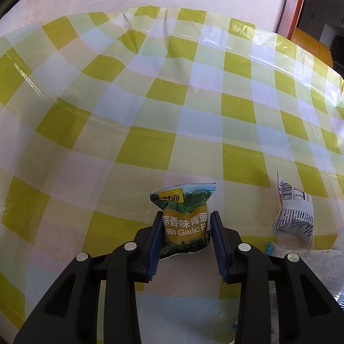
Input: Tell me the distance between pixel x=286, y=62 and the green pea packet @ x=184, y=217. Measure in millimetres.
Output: My estimate is 389 millimetres.
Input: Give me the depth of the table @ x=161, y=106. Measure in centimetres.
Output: It's roughly 21.2 centimetres from the lens.
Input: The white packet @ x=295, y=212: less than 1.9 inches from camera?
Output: no
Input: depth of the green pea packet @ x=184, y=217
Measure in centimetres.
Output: 11.2 centimetres, roughly.
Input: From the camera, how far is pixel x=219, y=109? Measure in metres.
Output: Somewhere near 0.223 metres.
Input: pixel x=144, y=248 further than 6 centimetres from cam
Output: yes
